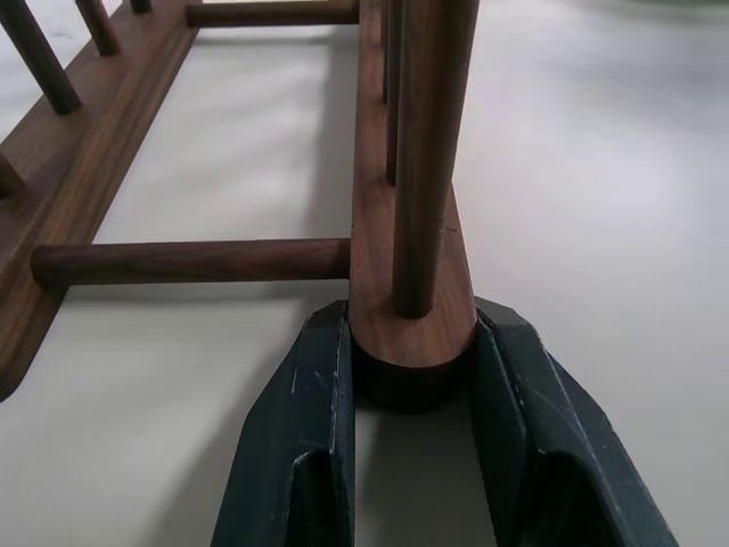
Find the distance between the spot at pixel column 588, row 340 and the camera.
Depth: 10.2 cm.
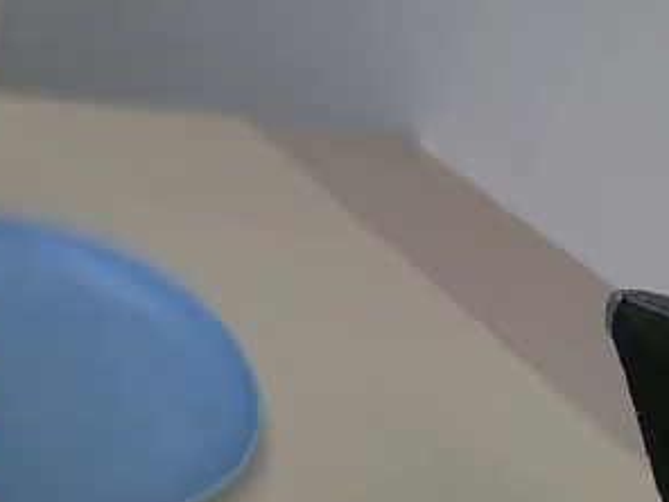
Find the distance between the spot at pixel column 450, row 127 and the camera.
Depth: 86.1 cm.
